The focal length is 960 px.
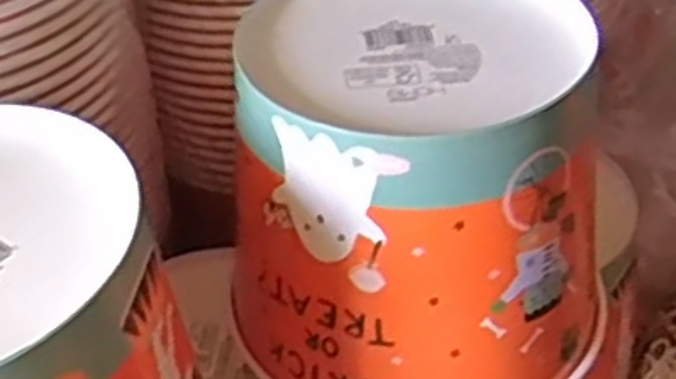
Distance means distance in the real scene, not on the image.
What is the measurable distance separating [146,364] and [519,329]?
5.66 inches

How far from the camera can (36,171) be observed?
31.2 centimetres

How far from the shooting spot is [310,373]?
1.254 ft

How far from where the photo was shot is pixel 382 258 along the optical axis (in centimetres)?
33.8

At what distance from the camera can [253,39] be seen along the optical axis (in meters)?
0.366

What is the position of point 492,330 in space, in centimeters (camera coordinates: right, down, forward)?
(5.5, 5.1, 36.0)

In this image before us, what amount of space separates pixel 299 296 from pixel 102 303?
0.107 metres

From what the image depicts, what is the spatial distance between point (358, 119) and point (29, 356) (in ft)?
0.453

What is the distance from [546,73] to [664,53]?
286 millimetres

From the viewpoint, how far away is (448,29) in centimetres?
37.5

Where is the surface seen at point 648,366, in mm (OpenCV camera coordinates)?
(158, 90, 527)

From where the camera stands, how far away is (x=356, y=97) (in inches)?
13.58

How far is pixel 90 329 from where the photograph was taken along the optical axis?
26.9 cm

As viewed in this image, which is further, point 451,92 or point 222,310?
point 222,310

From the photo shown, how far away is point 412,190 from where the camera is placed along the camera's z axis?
0.319 m

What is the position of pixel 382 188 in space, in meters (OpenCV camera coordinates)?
(0.014, 0.000, 0.321)

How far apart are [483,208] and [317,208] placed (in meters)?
0.056

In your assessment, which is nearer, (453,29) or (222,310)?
(453,29)

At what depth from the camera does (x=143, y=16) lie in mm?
436

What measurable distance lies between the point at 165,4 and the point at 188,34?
0.73 inches
